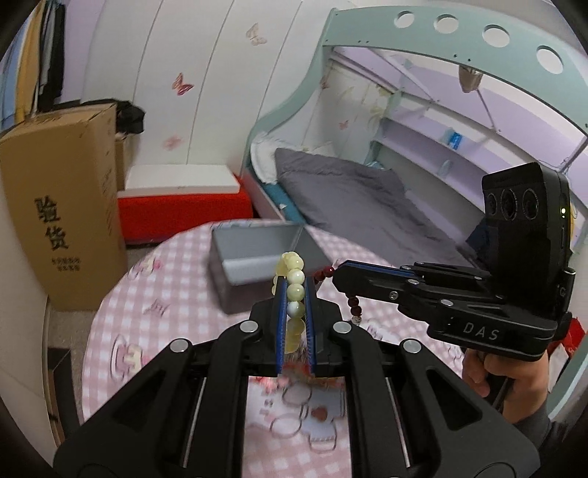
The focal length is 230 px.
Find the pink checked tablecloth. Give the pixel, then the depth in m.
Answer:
(147,294), 0.232 m

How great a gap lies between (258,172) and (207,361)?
128.4cm

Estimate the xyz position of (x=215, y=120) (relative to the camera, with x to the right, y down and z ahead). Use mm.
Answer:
(-480, -636, 1199)

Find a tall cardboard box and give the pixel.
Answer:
(63, 206)

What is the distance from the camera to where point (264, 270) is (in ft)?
1.107

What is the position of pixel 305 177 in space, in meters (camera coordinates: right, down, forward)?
(0.056, -0.275, 1.251)

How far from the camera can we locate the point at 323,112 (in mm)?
1503

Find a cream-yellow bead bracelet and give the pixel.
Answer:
(295, 283)

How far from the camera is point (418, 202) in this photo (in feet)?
5.380

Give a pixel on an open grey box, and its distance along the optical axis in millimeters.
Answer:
[257,257], 355 millimeters

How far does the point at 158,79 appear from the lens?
0.868m

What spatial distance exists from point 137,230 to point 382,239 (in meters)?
1.209

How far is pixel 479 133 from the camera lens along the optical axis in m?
1.147

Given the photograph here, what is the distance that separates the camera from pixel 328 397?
7.88 inches

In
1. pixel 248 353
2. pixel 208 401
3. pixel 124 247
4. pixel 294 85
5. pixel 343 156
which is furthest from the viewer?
pixel 343 156

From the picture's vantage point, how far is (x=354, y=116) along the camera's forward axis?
1639 mm

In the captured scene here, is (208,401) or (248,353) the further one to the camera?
(248,353)

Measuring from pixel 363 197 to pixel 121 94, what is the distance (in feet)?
5.015

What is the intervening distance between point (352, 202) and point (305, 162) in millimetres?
378

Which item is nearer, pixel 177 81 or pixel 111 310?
pixel 111 310

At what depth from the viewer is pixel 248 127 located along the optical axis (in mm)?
1333

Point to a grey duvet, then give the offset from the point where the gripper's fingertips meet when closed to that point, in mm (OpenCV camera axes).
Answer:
(368,206), offset (399, -147, 1083)
